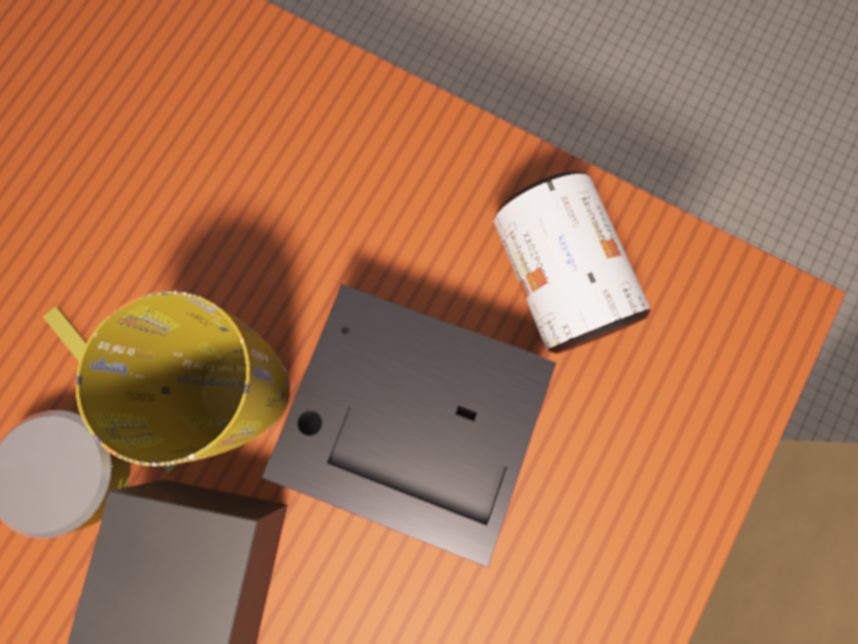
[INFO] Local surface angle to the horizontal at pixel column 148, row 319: 88 degrees
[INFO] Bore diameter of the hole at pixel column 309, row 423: 0.016 m
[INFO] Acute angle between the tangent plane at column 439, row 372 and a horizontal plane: 0 degrees
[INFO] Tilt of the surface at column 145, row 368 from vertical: 5 degrees
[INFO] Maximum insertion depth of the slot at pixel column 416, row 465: 0.009 m
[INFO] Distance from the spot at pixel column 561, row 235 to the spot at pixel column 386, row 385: 0.149 m
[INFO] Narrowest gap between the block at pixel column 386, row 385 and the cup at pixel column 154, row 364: 0.009 m
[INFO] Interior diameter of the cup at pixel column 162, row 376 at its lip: 0.089 m
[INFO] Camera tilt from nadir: 10 degrees
